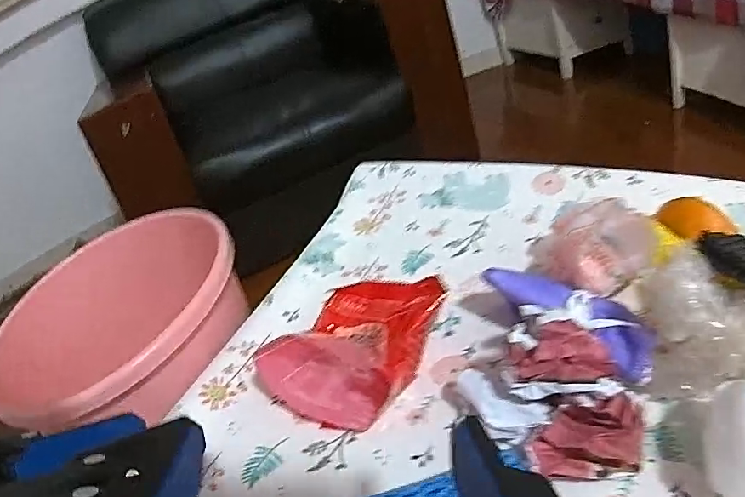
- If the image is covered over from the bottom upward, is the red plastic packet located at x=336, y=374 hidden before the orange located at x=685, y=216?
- Yes
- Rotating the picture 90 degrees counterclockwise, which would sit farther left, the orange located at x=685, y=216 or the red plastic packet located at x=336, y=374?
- The orange
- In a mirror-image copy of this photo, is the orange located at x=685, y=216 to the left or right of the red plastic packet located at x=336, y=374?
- Left
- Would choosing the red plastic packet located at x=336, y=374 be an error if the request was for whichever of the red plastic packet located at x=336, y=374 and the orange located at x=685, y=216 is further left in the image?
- No
